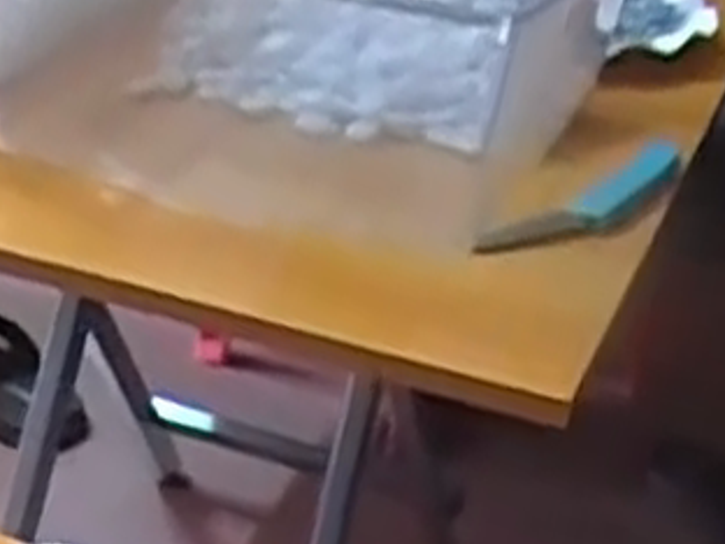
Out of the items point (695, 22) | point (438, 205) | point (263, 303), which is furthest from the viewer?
point (695, 22)

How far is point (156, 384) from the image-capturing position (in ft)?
4.372

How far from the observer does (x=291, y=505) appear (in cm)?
129.9

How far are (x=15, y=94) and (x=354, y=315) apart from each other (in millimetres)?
231

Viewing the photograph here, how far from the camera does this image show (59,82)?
0.842 m

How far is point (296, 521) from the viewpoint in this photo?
130.1cm

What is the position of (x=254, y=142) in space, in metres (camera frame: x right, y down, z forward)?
(-0.060, -0.072, 0.869)

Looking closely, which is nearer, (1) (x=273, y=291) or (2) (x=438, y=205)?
(1) (x=273, y=291)

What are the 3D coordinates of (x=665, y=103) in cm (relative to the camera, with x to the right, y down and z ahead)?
(19.6, -10.9, 101.7)

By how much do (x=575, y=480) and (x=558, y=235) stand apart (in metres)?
0.563

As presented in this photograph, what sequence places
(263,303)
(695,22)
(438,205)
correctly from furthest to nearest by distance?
(695,22)
(438,205)
(263,303)

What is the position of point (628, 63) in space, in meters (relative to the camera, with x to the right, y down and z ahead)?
(0.167, -0.131, 0.985)

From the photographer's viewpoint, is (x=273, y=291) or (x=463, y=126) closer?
(x=273, y=291)

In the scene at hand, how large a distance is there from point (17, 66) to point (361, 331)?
252mm

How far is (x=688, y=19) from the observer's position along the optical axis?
40.31 inches

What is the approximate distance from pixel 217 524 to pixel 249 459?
0.199ft

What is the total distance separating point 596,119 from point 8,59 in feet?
1.228

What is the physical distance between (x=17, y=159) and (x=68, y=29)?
0.113 meters

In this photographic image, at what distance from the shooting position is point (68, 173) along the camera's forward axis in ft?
2.561

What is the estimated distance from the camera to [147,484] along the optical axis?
1.410 m

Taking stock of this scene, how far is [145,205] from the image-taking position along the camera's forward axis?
29.96 inches

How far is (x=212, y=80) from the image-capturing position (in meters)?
0.933

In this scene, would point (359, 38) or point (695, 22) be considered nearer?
point (359, 38)
